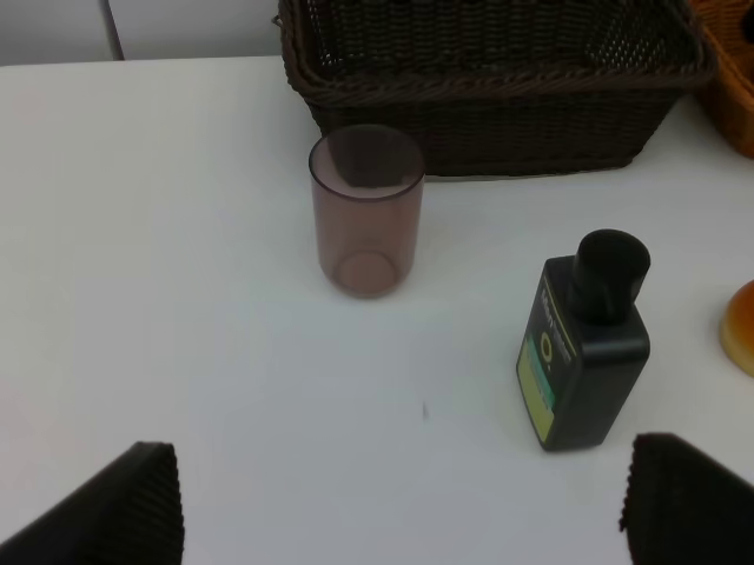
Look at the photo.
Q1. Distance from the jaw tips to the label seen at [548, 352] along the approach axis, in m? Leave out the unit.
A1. 0.227

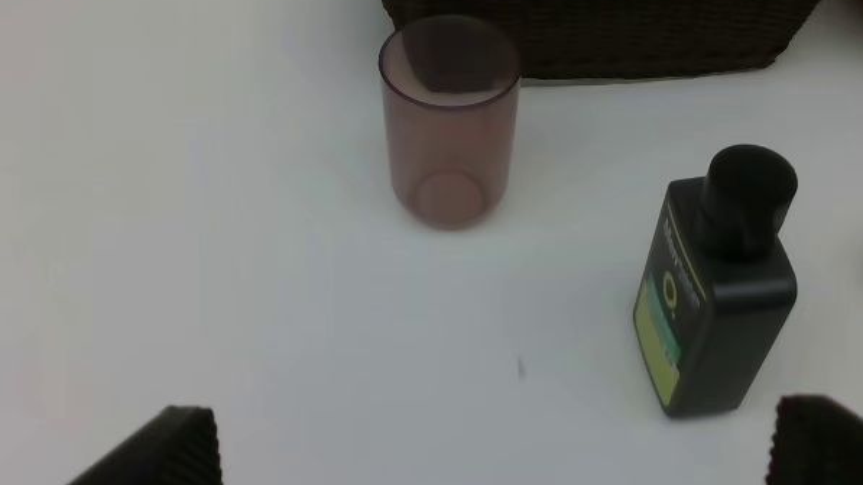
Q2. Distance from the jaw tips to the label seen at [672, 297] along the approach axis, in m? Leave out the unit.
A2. 0.227

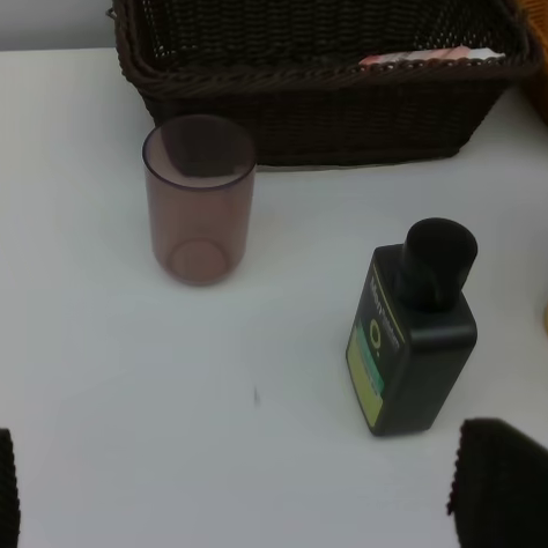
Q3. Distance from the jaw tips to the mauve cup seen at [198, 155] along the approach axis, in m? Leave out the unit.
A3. 0.329

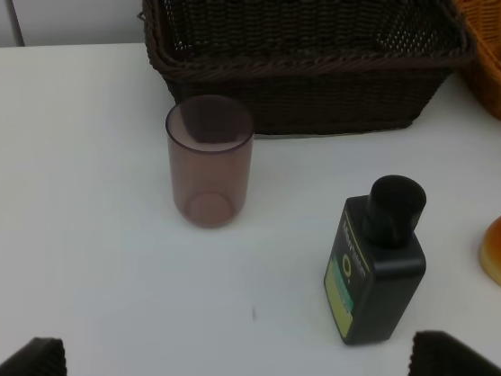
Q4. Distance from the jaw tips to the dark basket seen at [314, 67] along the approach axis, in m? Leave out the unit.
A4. 0.374

